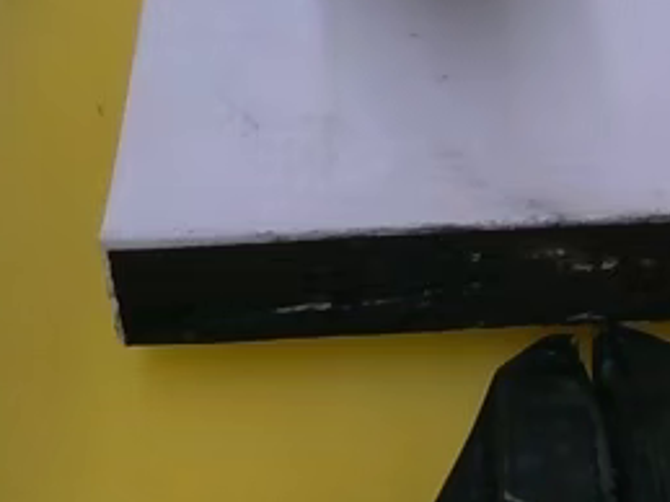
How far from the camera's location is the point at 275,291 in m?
0.10

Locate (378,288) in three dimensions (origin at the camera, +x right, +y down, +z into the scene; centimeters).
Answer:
(0.5, 0.4, 9.9)

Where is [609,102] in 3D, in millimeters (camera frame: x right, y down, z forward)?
(28, -15, 99)

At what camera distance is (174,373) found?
109mm

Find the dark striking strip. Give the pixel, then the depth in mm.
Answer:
(529, 278), 97 mm

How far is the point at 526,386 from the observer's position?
79 millimetres

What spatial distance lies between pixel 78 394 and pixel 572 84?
0.06m

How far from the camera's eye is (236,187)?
10.1 cm

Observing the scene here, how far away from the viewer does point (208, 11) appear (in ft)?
0.37

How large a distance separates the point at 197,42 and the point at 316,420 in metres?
0.04

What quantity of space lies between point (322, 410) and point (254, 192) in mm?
24

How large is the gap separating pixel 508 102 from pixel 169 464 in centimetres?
5.0

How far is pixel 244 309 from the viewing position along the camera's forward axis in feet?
0.33

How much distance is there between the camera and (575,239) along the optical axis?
0.311 feet

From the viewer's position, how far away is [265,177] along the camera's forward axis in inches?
3.97
